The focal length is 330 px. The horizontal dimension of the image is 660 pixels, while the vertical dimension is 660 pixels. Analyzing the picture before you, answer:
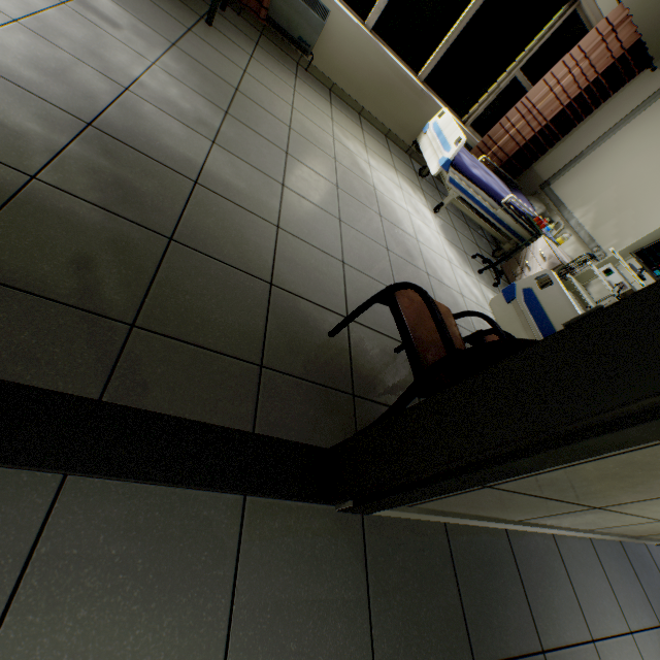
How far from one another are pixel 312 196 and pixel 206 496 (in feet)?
7.05

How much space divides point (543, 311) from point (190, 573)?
236 cm

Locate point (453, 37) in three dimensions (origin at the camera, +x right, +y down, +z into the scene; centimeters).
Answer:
(154, -366, 414)

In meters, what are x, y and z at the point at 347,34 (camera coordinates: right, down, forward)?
(0.21, -3.57, 3.99)

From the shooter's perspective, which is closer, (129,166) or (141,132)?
(129,166)

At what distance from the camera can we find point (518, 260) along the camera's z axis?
4.28 meters

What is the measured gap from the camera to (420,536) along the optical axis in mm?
1424

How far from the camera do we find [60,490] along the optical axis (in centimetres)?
84

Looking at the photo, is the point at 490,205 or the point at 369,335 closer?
the point at 369,335

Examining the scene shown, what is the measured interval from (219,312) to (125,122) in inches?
47.3

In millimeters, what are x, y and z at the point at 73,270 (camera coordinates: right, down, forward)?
(-898, -208, 1156)

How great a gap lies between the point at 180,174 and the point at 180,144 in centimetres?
28

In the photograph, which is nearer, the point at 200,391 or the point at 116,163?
the point at 200,391

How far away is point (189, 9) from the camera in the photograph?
9.94 ft

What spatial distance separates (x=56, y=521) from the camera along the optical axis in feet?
2.65

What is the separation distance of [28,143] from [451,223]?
14.1ft

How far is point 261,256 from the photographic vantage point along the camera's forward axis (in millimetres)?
1789

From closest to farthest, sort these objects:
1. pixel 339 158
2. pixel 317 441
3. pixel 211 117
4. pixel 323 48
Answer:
pixel 317 441 → pixel 211 117 → pixel 339 158 → pixel 323 48

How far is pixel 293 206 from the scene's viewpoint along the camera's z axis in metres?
2.26

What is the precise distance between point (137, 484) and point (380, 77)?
5.20 m

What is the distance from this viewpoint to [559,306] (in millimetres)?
2129

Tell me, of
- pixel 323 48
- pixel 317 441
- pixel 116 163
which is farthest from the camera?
pixel 323 48

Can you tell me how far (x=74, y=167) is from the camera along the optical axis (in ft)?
4.55
